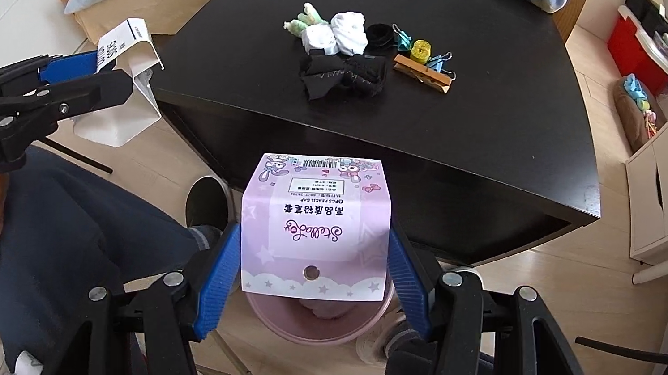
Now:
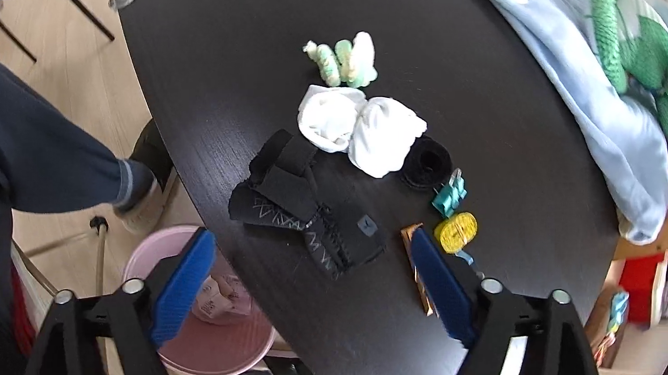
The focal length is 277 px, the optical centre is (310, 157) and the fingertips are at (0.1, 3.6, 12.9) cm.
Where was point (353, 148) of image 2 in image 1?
[339, 41]
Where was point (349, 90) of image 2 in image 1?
[320, 24]
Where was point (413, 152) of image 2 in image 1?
[368, 33]
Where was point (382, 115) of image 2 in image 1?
[341, 20]
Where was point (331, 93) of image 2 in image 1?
[313, 27]
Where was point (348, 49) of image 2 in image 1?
[305, 15]
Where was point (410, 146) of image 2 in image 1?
[364, 31]
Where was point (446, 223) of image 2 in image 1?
[411, 50]
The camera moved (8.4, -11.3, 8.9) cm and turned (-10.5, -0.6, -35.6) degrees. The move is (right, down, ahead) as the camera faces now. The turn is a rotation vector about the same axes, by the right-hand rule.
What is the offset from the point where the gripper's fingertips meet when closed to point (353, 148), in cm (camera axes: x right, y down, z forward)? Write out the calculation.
Same point in image 1: (339, 41)
Lens distortion: too large to triangulate
Depth by eye: about 14.4 cm
Right of the camera = (x - centre x) * depth / focal length = (353 - 310) * 14.4 / 277 = 2.2 cm
Down from the camera = (y - centre y) * depth / focal length = (148 - 157) * 14.4 / 277 = -0.5 cm
Offset = (right, down, depth) - fingertips = (2.2, -0.5, 14.4) - (0.1, 3.6, 12.9) = (2.1, -4.1, 1.5) cm
Between the fingers? no
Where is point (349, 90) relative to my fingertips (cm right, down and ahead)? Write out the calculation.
Same point in image 1: (320, 24)
Lens distortion: too large to triangulate
Depth by eye: about 14.7 cm
Right of the camera: about 2.2 cm
Down from the camera: about -3.7 cm
Offset = (right, down, depth) - fingertips = (2.2, -3.7, 14.7) - (0.1, 3.6, 12.9) = (2.1, -7.3, 1.8) cm
Between the fingers? no
